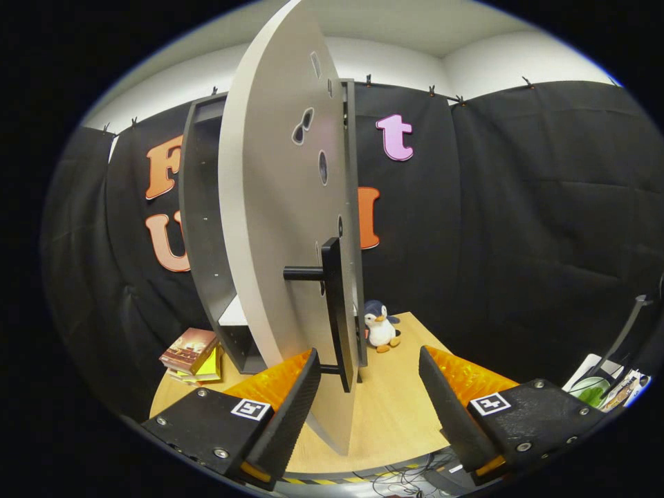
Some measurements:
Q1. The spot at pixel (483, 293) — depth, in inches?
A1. 36 in, roughly.

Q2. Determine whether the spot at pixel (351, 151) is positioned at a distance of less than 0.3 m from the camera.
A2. Nope

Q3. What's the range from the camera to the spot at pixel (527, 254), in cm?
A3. The depth is 67 cm.

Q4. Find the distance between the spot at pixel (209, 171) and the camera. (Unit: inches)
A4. Somewhere near 20 in.

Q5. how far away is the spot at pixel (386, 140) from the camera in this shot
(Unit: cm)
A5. Around 89 cm.

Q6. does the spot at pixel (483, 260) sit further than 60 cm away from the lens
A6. Yep

